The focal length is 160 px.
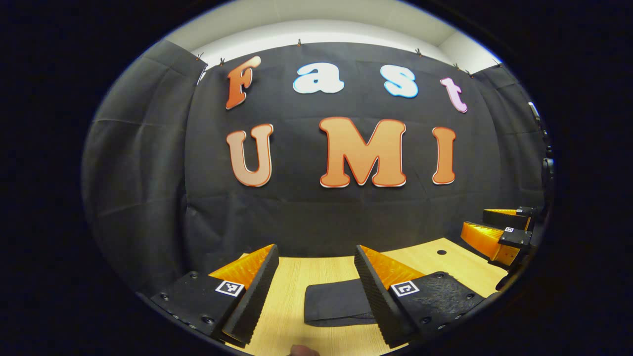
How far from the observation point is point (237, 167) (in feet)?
2.123

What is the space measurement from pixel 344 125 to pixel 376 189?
12.79 inches

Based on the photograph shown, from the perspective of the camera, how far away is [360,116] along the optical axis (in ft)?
1.934

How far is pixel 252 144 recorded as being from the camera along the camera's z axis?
0.635 meters

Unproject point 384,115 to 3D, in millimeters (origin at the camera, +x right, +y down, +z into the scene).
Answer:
(289, -323, 579)

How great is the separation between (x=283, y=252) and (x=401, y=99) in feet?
3.309

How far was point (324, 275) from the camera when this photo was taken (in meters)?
0.560

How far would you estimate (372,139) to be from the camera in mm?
594

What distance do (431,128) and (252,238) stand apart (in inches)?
42.16

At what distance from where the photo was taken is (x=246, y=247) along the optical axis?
726 millimetres

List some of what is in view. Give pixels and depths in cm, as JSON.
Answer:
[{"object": "wooden table", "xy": [292, 277], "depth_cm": 54.1}]

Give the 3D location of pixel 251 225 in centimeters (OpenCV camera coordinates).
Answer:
(-31.8, 24.3, 70.3)

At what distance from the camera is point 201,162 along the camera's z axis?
64.8cm

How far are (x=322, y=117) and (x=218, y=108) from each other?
54.7 cm

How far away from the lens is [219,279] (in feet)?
0.218
